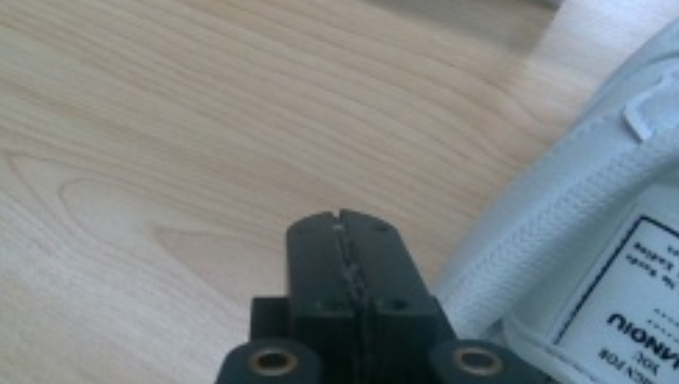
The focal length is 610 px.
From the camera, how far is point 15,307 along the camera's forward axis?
187 mm

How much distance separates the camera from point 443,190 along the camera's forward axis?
0.231 metres

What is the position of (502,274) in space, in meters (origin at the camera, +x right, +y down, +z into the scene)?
(0.036, 0.019, 0.140)

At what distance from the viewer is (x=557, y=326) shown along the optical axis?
5.83 inches

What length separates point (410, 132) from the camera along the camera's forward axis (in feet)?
0.812

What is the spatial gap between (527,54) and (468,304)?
0.176 m

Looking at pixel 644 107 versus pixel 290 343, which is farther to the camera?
pixel 644 107

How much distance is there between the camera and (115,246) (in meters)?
0.204

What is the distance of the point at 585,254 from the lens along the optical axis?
0.154 m

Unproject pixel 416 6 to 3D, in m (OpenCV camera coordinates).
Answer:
(0.035, -0.087, 0.297)

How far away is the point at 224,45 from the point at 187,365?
0.149 m

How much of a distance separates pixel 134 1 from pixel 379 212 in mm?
161

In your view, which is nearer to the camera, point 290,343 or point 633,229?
point 290,343

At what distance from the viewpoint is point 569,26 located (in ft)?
0.973

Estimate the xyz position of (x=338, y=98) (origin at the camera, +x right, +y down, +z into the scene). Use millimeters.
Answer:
(-1, -38, 256)

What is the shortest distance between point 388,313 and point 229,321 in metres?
0.121

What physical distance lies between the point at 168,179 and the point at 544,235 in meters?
0.138

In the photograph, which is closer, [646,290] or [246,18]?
[646,290]

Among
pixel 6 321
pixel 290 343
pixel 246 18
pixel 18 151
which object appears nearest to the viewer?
pixel 290 343

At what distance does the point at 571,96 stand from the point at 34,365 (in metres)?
0.232

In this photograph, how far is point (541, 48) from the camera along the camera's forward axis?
0.935 ft

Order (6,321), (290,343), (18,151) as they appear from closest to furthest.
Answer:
(290,343) < (6,321) < (18,151)

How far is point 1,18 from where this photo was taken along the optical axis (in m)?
0.271
